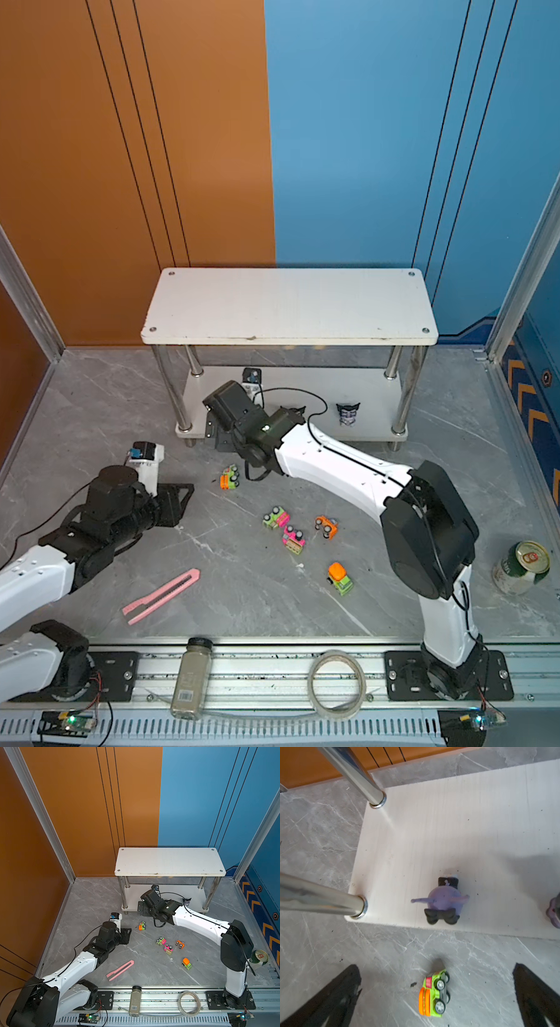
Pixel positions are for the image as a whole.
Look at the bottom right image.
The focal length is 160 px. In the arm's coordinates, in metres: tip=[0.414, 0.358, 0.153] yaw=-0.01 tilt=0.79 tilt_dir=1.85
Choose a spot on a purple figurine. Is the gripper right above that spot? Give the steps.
Purple figurine: pixel (443, 901)
Spot straight below the gripper: (461, 948)
Error right in the picture ≈ -0.002 m
Error up in the picture ≈ 0.047 m
Picture right, in the arm's axes = (cos(yaw), sin(yaw)) = (cos(-0.01), sin(-0.01)) = (1.000, -0.010)
Picture up, in the arm's axes = (-sin(yaw), cos(yaw)) = (0.010, 1.000)
Move = error right · picture right + error up · picture up = -0.002 · (1.000, -0.010) + 0.047 · (0.010, 1.000) = (-0.002, 0.047) m
Goal = tip + move = (0.414, 0.358) + (-0.002, 0.047) = (0.412, 0.405) m
Length of the move = √((-0.002)² + 0.047²) = 0.047 m
Lined up (within 0.02 m)? 0.047 ≥ 0.02, so no
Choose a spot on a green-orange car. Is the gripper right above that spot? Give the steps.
Green-orange car: pixel (435, 993)
Spot straight below the gripper: (461, 948)
Error right in the picture ≈ -0.032 m
Error up in the picture ≈ -0.048 m
Picture right, in the arm's axes = (cos(yaw), sin(yaw)) = (cos(-0.01), sin(-0.01)) = (1.000, -0.010)
Picture up, in the arm's axes = (-sin(yaw), cos(yaw)) = (0.010, 1.000)
Move = error right · picture right + error up · picture up = -0.032 · (1.000, -0.010) + (-0.048) · (0.010, 1.000) = (-0.032, -0.048) m
Goal = tip + move = (0.414, 0.358) + (-0.032, -0.048) = (0.382, 0.310) m
Length of the move = √((-0.032)² + (-0.048)²) = 0.058 m
Lined up (within 0.02 m)? 0.058 ≥ 0.02, so no
